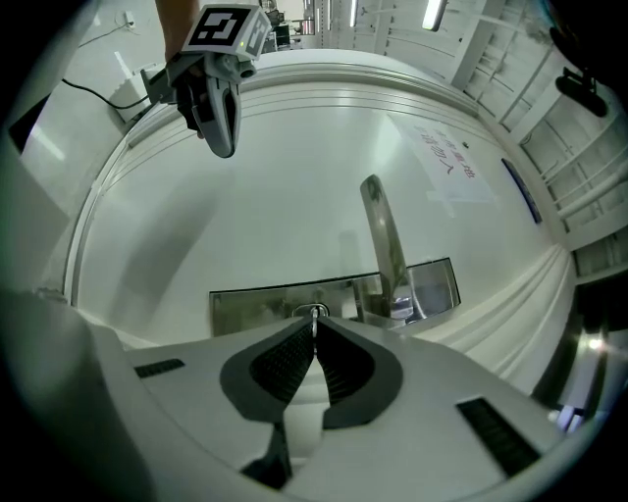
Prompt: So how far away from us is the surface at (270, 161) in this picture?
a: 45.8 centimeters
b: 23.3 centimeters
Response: b: 23.3 centimeters

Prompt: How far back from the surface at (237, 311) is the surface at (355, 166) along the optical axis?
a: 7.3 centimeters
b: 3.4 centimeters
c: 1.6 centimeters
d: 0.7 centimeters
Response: a: 7.3 centimeters

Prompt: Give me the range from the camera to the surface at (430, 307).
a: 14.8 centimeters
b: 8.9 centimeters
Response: a: 14.8 centimeters

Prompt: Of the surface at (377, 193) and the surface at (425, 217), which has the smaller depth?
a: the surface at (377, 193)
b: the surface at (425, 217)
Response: a: the surface at (377, 193)

